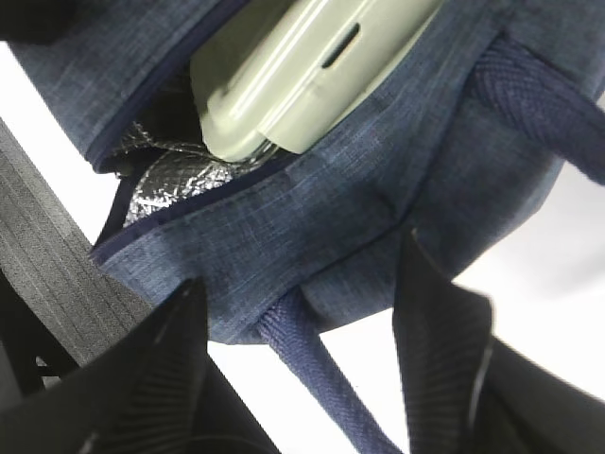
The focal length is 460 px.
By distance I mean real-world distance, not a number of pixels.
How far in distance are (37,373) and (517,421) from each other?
43.0 centimetres

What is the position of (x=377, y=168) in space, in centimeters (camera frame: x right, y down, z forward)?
(2.5, -1.4, 16.0)

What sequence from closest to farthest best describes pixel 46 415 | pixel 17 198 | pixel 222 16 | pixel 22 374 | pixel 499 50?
pixel 46 415 → pixel 499 50 → pixel 222 16 → pixel 22 374 → pixel 17 198

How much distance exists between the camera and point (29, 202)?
1.484 m

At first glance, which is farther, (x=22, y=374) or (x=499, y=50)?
(x=22, y=374)

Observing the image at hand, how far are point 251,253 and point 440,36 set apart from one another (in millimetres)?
90

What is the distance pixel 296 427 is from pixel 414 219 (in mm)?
215

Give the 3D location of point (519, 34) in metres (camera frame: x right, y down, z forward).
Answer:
(0.056, -0.046, 0.122)

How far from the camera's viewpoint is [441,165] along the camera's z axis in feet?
0.458

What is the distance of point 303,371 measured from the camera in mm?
143

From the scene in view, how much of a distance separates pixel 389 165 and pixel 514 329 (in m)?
0.160

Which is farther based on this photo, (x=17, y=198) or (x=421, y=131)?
(x=17, y=198)

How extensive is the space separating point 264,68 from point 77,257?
4.758 feet

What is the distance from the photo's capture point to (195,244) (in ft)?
0.507

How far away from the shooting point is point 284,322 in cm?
14.6

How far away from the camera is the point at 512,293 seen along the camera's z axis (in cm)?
26.0

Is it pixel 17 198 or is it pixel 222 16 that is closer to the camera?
pixel 222 16

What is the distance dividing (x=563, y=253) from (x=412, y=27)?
0.549 ft

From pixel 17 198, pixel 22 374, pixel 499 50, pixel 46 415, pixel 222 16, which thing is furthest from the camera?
pixel 17 198

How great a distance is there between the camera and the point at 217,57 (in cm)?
17.8

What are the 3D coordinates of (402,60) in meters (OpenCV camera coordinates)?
(0.033, -0.051, 0.159)

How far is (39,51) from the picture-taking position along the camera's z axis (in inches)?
6.94

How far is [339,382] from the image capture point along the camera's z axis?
0.140 metres
